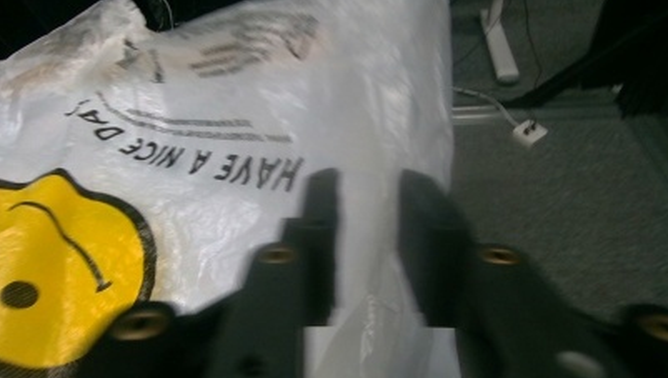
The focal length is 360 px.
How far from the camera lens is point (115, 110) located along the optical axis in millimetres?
189

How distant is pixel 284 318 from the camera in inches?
2.26

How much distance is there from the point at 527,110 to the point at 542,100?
64 mm

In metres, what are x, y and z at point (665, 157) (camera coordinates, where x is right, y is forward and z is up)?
(0.897, 0.959, 0.086)

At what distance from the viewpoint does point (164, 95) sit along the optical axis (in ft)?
0.623

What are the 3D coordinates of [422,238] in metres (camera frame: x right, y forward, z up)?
(0.020, 0.081, -0.011)

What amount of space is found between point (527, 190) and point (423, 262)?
101.7 cm

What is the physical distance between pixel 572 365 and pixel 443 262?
3.0 cm

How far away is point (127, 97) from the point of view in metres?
0.193

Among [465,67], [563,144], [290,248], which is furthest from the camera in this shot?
[465,67]

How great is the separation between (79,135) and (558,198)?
40.87 inches

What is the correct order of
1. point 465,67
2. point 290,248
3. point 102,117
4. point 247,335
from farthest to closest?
point 465,67
point 102,117
point 290,248
point 247,335

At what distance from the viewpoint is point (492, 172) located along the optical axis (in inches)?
40.25

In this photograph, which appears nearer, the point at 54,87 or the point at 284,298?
the point at 284,298

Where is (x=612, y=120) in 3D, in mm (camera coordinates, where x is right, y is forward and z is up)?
(833, 1064, 205)

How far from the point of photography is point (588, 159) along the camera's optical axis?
995mm

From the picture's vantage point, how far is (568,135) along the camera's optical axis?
1.056 meters

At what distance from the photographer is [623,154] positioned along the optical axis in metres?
0.987

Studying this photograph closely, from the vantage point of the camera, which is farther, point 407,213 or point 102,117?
point 102,117

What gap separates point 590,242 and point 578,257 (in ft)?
0.180

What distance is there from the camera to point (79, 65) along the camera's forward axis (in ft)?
0.680

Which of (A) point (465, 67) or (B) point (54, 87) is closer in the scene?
(B) point (54, 87)
